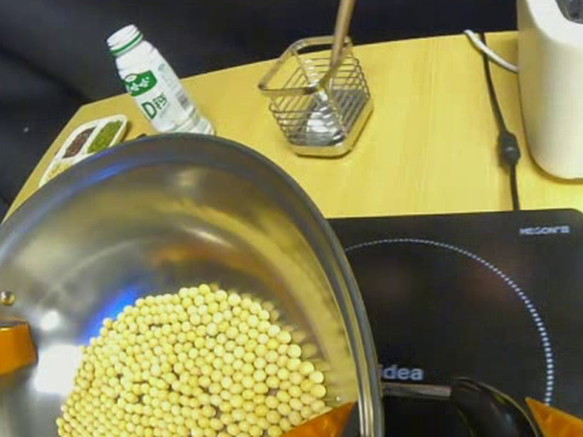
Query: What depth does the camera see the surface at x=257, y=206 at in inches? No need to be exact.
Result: 8
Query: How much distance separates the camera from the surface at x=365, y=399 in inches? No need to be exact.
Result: 4
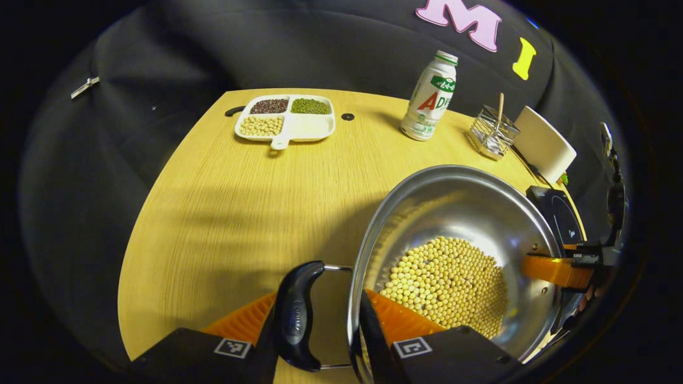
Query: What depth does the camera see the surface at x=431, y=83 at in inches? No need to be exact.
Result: 10
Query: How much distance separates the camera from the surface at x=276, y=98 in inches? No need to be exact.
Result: 14
